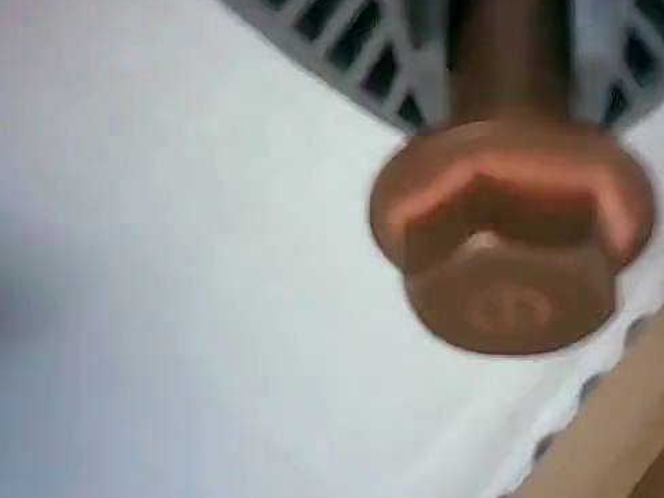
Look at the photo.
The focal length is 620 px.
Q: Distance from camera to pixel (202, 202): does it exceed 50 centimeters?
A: no
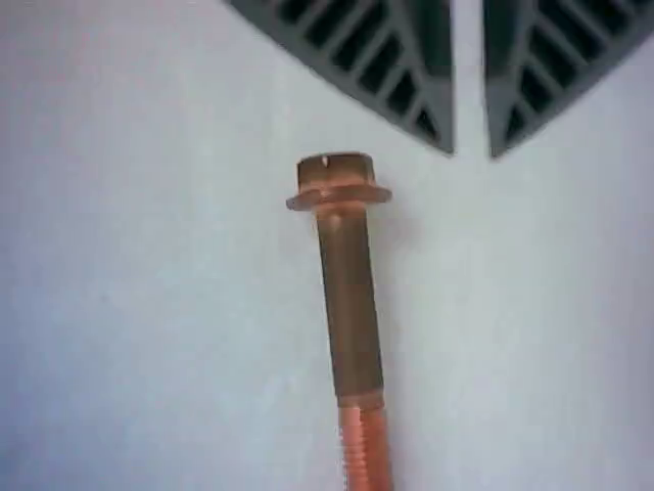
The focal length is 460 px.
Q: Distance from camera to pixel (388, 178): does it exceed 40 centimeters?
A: no
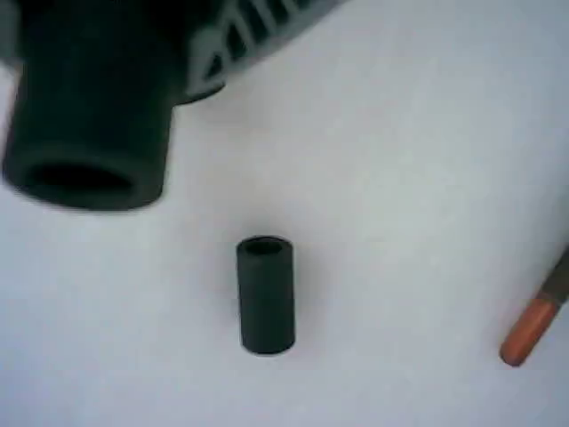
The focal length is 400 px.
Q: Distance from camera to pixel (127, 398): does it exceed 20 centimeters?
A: yes
